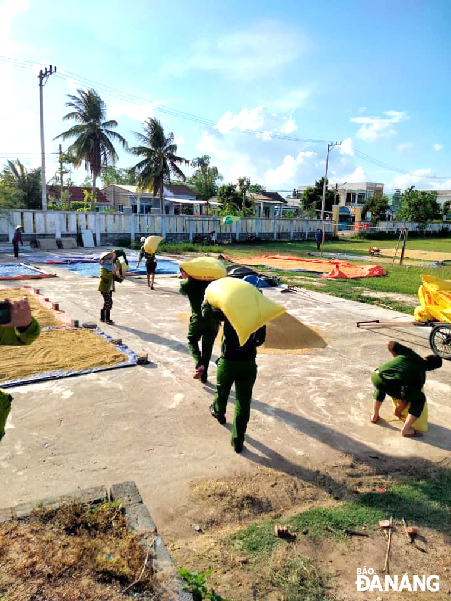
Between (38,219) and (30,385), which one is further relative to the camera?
(38,219)

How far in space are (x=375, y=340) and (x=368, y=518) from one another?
18.7 ft

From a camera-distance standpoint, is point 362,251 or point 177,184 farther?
point 177,184

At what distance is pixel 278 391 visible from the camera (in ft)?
20.3

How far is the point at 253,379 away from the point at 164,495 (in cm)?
142

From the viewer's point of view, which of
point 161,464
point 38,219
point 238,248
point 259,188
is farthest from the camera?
point 259,188

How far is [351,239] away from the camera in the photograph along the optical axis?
143ft

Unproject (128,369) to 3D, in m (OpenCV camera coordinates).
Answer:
(-1.51, 1.07, 6.69)

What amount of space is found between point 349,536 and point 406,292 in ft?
39.9

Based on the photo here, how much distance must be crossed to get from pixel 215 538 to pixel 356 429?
2509mm

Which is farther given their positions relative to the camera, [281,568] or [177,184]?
[177,184]

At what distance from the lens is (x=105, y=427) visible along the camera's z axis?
4.94 metres

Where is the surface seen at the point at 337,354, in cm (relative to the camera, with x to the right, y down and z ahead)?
(206, 99, 794)

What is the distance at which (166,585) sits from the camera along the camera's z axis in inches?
102

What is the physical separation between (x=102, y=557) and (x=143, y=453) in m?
1.70

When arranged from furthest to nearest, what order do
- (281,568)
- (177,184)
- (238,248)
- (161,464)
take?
(177,184)
(238,248)
(161,464)
(281,568)

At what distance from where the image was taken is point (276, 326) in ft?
28.4

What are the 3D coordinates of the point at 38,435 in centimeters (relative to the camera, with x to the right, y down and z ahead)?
(-203, 147, 470)

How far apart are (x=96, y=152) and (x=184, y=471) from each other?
34467 millimetres

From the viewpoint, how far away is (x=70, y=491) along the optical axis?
374 cm

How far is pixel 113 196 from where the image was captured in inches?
2023

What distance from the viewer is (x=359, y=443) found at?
4.89 meters

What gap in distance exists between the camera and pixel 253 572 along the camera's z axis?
2984 millimetres
